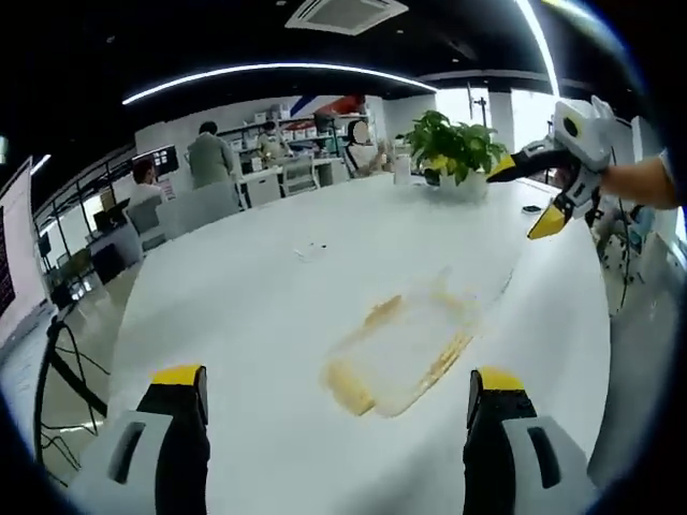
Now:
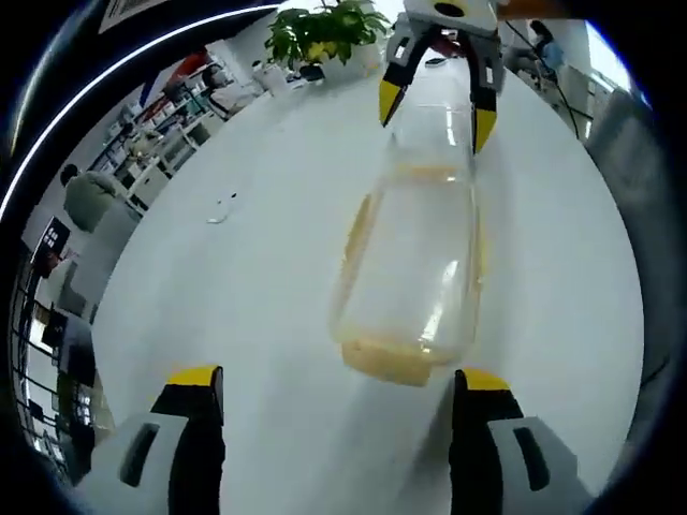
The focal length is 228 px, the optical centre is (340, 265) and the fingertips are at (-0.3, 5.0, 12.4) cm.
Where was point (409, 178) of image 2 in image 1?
[435, 299]
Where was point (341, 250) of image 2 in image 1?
[364, 317]
